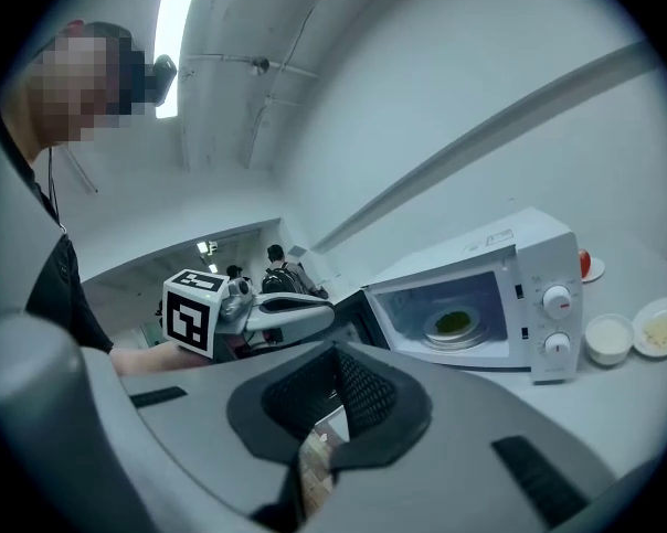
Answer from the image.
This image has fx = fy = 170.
Of point 266,296 and point 477,204, the more remote from the camera is point 477,204.
Of point 420,306 and point 421,266, the more remote from the camera is point 420,306.
Of point 241,332 and point 350,113, the more remote from the camera is point 350,113.
The segment joining point 241,332 and point 420,306 has a length of 57.8 cm.
Point 184,223 has a depth from the camera of 175.7 cm.
